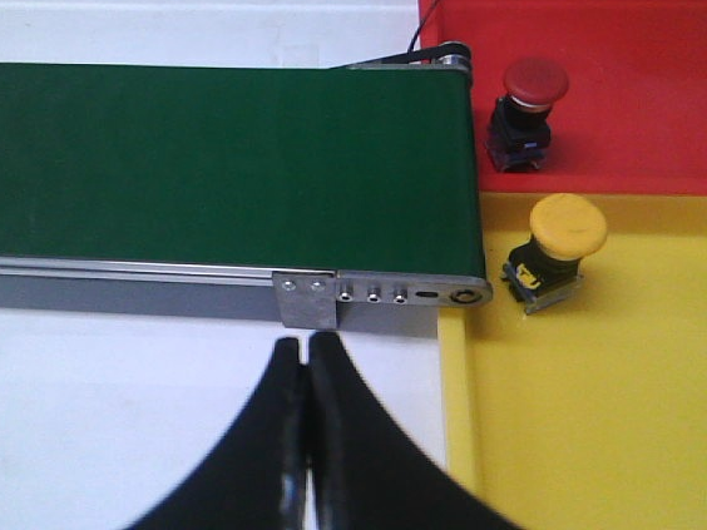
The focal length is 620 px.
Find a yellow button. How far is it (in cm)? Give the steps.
Position in the image: (569, 228)
Edges: (553, 195), (584, 256)
Size in pixels = sqrt((584 - 553)^2 + (256 - 195)^2) = 68 px
Physical size ≈ 3.6 cm
Distance from the camera = focal length * physical size / size in pixels = 620 * 3.6 / 68 = 32.8 cm
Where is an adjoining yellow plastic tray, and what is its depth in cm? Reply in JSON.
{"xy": [577, 399], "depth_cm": 34.4}
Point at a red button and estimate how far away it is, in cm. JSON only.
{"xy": [535, 82], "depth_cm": 37.6}
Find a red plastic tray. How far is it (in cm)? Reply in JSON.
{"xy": [616, 10], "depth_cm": 51.8}
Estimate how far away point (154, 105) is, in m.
0.392
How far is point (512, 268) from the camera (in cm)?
36.4
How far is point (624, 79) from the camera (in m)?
0.475
